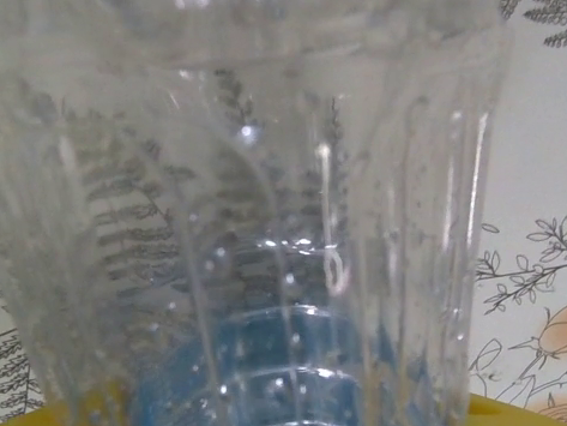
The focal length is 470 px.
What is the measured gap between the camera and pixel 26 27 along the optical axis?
0.085 meters

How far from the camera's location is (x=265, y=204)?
0.103 m

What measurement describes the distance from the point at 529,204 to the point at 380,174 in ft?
0.135

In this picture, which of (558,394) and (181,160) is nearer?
(181,160)

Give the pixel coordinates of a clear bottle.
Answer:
(243, 253)

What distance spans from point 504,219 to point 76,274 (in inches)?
3.98

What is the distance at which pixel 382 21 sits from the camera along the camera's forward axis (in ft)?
0.320

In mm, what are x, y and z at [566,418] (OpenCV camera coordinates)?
(87, 63, 142)

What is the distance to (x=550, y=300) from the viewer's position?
12.7 centimetres

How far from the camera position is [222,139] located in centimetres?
9.8

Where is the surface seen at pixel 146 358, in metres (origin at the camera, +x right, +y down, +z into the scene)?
(-0.030, 0.032, 0.101)

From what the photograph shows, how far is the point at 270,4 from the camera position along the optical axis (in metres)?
0.093

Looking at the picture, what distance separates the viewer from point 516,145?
0.111 metres

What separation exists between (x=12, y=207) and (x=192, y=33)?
50 millimetres

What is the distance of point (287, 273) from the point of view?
0.108 metres

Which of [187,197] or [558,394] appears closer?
[187,197]

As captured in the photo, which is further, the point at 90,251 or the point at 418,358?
the point at 418,358

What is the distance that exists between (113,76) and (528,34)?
8.8 cm
